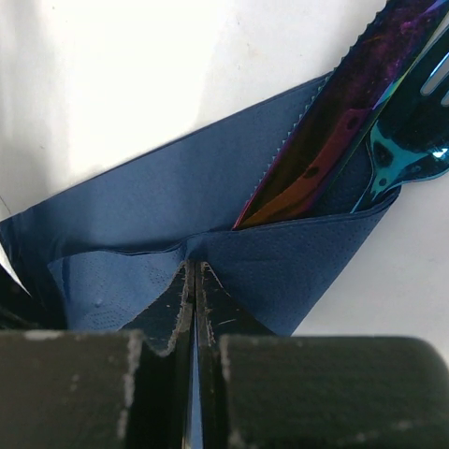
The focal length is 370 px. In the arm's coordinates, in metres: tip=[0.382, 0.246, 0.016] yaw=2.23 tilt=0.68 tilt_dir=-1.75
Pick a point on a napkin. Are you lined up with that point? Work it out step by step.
Napkin: at (167, 193)
Where the gripper would land if lowered straight down: (195, 268)
Gap right in the image: about -0.014 m
Gap up in the image: about 0.030 m
Image right, in the arm's axes = (cos(yaw), sin(yaw)) = (cos(2.23), sin(2.23)) = (-0.612, 0.790)
Image up, in the arm's axes = (-sin(yaw), cos(yaw)) = (-0.790, -0.612)
Move = gap right * image right + gap up * image up = -0.014 * (-0.612, 0.790) + 0.030 * (-0.790, -0.612) = (-0.015, -0.029) m
Goal = tip + move = (0.382, 0.246) + (-0.015, -0.029) = (0.367, 0.217) m
Length of the move = sqrt((-0.015)^2 + (-0.029)^2) = 0.033 m
Lined up (within 0.02 m)? 0.033 >= 0.02, so no
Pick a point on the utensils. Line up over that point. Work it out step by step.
Utensils: at (336, 121)
Where the gripper would land if lowered straight down: (195, 268)
Gap right in the image: about 0.047 m
Gap up in the image: about 0.061 m
Image right, in the arm's axes = (cos(yaw), sin(yaw)) = (cos(2.23), sin(2.23)) = (-0.612, 0.790)
Image up, in the arm's axes = (-sin(yaw), cos(yaw)) = (-0.790, -0.612)
Move = gap right * image right + gap up * image up = 0.047 * (-0.612, 0.790) + 0.061 * (-0.790, -0.612) = (-0.077, 0.000) m
Goal = tip + move = (0.382, 0.246) + (-0.077, 0.000) = (0.305, 0.246) m
Length of the move = sqrt((-0.077)^2 + 0.000^2) = 0.077 m
Already lined up (within 0.02 m)? 0.077 >= 0.02, so no
